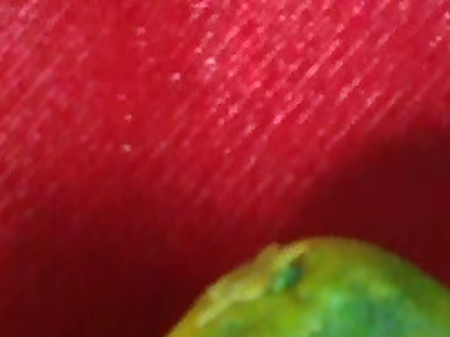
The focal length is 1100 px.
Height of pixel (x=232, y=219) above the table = 0 millimeters
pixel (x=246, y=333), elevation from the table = 39 millimeters
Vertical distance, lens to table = 126 millimeters
